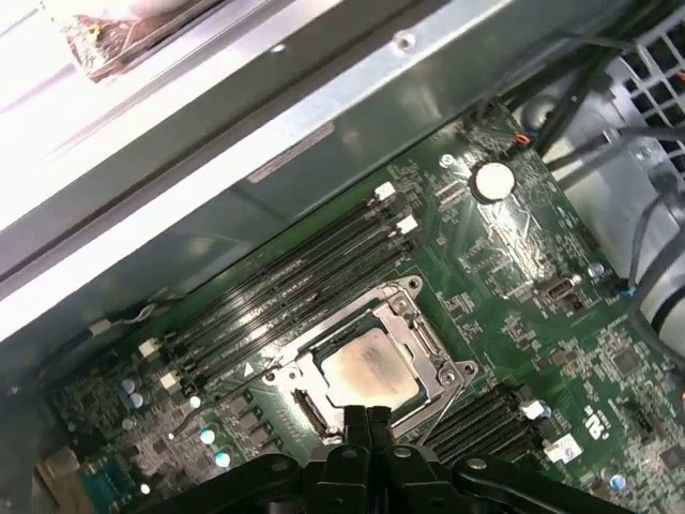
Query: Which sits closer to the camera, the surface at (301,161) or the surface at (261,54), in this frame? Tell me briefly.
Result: The surface at (261,54) is in front.
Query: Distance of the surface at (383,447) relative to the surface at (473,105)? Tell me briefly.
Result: Roughly 18.4 centimeters in a straight line.
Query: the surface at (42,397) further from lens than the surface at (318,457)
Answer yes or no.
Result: Yes.
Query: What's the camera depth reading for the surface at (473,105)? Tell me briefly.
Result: The surface at (473,105) sits about 22.9 centimeters away.
